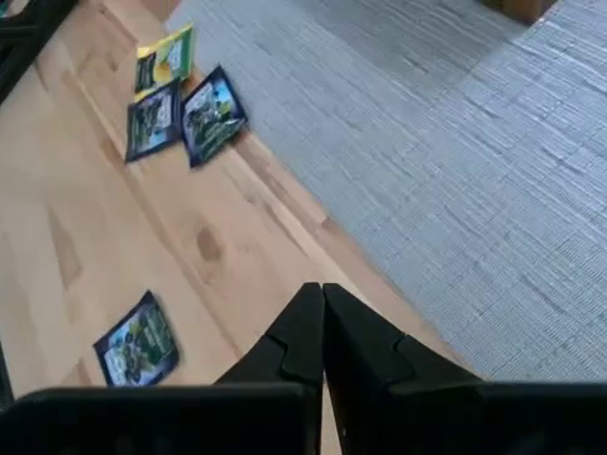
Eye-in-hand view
The distance from the camera to the spot at pixel (56, 267) is 0.399 m.
In the comparison between the spot at pixel (154, 133) and the spot at pixel (567, 230), the closer to the camera is the spot at pixel (567, 230).
Looking at the spot at pixel (555, 30) and the spot at pixel (378, 63), the camera sits closer to the spot at pixel (555, 30).
The depth of the spot at pixel (282, 171) is 0.303 m.
The distance between the camera and the spot at pixel (318, 186) comes out to 0.286 m.
